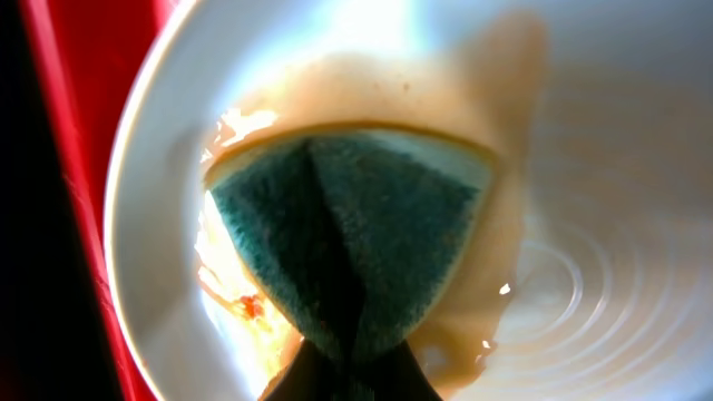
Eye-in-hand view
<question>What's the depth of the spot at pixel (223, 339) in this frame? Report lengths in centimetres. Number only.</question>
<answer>10.1</answer>
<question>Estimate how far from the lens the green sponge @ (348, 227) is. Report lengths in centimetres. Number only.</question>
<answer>7.5</answer>
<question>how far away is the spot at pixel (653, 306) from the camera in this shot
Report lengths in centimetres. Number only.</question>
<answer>9.1</answer>
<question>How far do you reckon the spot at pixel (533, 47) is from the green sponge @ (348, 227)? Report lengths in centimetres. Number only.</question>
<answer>5.0</answer>
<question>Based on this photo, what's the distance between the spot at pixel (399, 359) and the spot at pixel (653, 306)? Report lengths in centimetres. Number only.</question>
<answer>7.1</answer>
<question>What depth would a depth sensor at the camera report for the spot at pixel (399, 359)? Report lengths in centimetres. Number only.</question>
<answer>6.7</answer>
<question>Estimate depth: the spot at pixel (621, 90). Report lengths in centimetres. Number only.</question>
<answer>7.0</answer>
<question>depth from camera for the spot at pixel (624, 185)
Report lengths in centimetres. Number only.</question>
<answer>7.9</answer>
